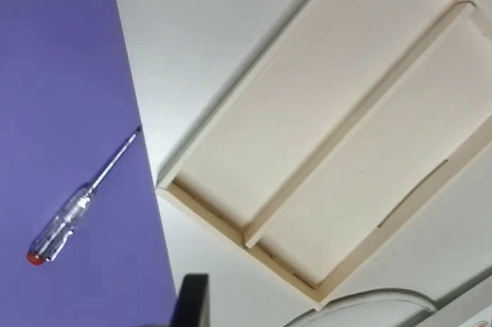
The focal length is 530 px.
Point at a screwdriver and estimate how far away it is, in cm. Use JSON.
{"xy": [51, 240], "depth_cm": 43.3}
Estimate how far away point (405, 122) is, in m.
0.42
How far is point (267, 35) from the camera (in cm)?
38.6
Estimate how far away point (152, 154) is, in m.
0.42
